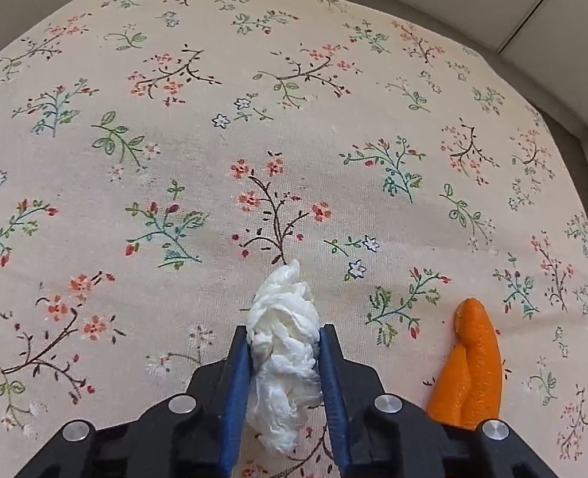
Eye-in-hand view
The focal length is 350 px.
**Please report the distance between the lens and the spot at pixel (542, 428).
(1) 4.2 inches
(2) 9.2 inches
(3) 2.8 inches
(4) 6.2 inches**
(4) 6.2 inches

**Which has the larger distance to the camera, the spot at pixel (185, 376) or the spot at pixel (455, 428)?
(1) the spot at pixel (455, 428)
(2) the spot at pixel (185, 376)**
(2) the spot at pixel (185, 376)

**Depth reading at the spot at pixel (128, 43)?
(1) 1.5 inches
(2) 7.6 inches
(3) 2.6 inches
(4) 4.4 inches**
(2) 7.6 inches

**Depth-wise, which is further back, the spot at pixel (222, 137) or the spot at pixel (161, 350)?
(1) the spot at pixel (161, 350)
(2) the spot at pixel (222, 137)**
(2) the spot at pixel (222, 137)

**what is distance of the spot at pixel (520, 362) to the camera
(1) 6.7 inches
(2) 3.6 inches**
(1) 6.7 inches

